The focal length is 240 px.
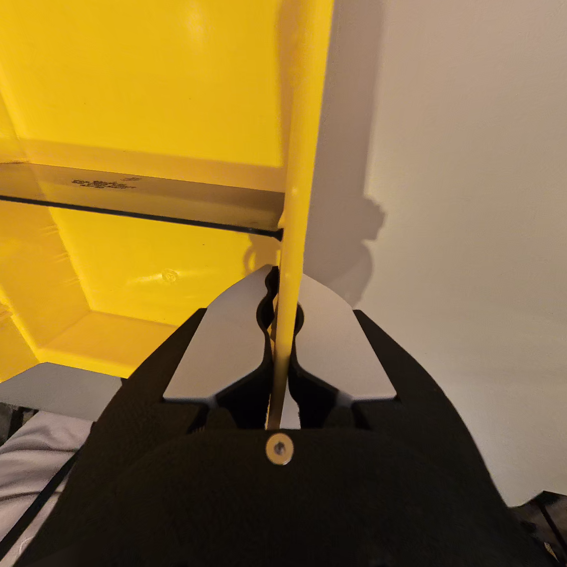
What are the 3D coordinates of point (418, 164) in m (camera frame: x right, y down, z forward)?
(0.075, -0.066, 0.132)

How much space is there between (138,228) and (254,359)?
0.493 feet

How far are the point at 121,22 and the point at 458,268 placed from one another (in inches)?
9.08

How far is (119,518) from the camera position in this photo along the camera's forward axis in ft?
0.135

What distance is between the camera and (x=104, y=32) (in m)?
0.118

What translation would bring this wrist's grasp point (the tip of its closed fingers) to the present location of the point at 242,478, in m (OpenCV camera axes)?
(-0.007, 0.045, -0.099)

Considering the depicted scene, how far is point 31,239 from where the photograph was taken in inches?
6.76

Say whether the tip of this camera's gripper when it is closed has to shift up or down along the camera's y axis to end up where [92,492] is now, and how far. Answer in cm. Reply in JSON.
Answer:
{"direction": "down", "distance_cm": 4.8}

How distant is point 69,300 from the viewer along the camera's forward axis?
0.659 feet

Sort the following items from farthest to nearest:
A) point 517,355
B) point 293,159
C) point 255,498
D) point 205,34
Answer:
point 517,355 > point 205,34 > point 293,159 > point 255,498

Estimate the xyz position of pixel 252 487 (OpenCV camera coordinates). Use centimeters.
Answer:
(-0.6, 3.8, 4.5)

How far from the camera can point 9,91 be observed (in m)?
0.139

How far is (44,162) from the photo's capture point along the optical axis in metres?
0.158

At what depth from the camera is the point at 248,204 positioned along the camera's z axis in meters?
0.124

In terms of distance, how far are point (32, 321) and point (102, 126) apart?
154mm

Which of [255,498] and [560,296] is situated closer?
[255,498]

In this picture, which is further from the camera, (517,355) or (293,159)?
(517,355)

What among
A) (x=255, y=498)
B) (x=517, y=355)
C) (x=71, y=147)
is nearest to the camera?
(x=255, y=498)

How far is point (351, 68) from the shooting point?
0.117 meters

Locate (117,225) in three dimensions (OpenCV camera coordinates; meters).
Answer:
(-0.121, -0.042, 0.174)

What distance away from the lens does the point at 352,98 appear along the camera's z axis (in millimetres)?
122

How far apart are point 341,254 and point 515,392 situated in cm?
19.6

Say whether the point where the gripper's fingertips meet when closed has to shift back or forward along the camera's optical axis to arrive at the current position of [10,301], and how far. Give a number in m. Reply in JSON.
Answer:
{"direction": "forward", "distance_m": 0.023}

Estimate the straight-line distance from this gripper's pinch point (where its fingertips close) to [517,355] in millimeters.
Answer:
196

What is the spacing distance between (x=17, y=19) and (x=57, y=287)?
16.1cm

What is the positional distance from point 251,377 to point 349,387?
2.8 centimetres

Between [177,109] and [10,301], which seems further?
[10,301]
